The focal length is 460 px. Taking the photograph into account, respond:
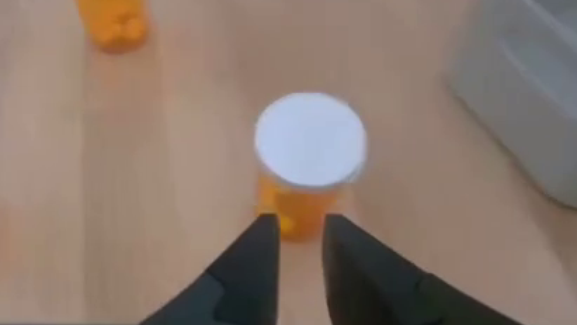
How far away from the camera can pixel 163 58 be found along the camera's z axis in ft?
0.93

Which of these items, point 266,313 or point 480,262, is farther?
point 480,262

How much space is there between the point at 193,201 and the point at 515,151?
18.1 cm

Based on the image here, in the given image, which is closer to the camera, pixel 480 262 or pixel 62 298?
pixel 62 298

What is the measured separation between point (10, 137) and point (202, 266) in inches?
5.25

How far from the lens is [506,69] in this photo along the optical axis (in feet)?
0.81

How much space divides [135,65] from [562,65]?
231 mm

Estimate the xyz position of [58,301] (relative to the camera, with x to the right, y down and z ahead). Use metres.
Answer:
(-0.106, 0.064, 0.200)

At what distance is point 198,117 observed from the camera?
0.26 metres

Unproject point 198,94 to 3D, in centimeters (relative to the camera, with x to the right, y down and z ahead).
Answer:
(-5.5, -4.1, 27.3)

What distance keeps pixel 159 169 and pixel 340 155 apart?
0.11 meters

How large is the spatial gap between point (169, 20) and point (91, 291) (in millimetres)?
186

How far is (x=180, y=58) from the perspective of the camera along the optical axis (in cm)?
28.6

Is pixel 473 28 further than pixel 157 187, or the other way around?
pixel 473 28

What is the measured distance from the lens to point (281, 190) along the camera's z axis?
18.7cm

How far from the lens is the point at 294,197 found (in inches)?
7.50

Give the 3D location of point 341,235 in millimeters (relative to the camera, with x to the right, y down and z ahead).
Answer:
(10, 15, 92)

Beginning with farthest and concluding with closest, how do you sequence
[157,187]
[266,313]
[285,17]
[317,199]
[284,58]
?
[285,17]
[284,58]
[157,187]
[317,199]
[266,313]

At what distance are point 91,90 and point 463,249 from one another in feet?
0.75

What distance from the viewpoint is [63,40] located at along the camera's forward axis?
28.4cm

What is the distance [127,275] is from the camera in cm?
21.0

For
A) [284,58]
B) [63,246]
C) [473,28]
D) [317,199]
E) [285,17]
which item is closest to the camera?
[317,199]

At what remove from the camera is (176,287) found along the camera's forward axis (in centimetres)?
21.0
